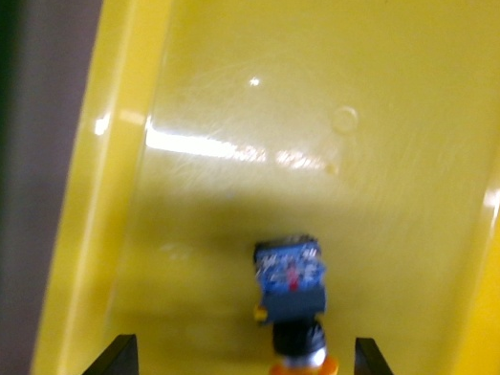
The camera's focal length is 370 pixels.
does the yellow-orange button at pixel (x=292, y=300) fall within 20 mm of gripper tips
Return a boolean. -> False
